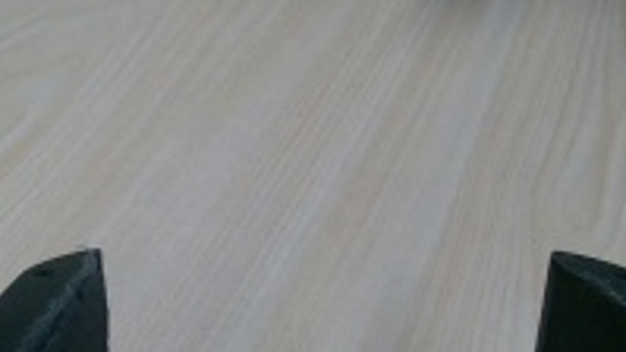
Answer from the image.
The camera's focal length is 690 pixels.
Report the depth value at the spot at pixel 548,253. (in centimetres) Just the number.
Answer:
18.8
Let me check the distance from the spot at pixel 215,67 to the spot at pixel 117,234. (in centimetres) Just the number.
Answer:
7.5
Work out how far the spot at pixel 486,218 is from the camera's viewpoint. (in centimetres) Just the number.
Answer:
19.4
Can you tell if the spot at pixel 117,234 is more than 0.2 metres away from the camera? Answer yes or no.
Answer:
No.
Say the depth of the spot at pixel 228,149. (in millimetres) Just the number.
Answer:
201
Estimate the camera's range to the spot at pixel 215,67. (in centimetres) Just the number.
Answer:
22.7
